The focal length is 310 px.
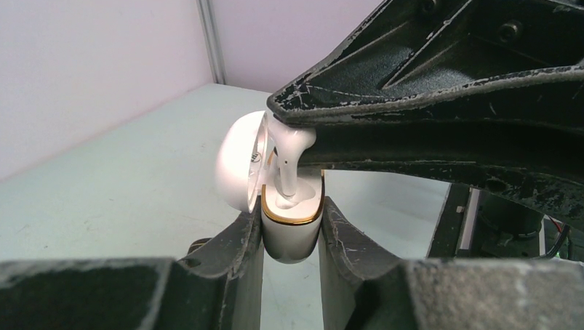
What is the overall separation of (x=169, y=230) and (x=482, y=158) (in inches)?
16.77

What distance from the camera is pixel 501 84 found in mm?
82

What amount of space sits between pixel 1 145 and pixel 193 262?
27.70 inches

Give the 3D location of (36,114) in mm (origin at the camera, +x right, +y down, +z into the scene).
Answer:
(-485, -96, 601)

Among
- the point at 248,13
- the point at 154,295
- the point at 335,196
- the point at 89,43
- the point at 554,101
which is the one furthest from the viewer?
the point at 248,13

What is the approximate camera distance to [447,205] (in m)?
0.454

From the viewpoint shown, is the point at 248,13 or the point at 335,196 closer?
the point at 335,196

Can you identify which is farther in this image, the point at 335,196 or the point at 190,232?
the point at 335,196

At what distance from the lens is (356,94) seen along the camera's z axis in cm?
10.0

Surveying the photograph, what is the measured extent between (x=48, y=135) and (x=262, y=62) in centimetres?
51.3

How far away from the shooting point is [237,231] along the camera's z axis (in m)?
0.099

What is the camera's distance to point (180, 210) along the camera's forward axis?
18.84 inches

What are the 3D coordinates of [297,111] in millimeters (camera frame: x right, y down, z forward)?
(2, -17, 98)

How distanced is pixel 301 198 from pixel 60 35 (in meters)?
0.710

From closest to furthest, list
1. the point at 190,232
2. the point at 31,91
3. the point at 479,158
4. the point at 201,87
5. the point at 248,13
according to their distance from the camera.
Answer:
1. the point at 479,158
2. the point at 190,232
3. the point at 31,91
4. the point at 248,13
5. the point at 201,87

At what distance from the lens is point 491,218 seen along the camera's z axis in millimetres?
378

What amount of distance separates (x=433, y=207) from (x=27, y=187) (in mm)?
680

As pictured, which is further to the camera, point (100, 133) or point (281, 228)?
point (100, 133)

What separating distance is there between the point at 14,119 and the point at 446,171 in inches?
28.82

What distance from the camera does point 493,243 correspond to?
37.1 centimetres

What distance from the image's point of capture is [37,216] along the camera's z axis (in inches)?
19.32

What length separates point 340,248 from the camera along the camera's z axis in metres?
0.083

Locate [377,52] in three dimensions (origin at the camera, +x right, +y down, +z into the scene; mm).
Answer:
(30, -39, 108)
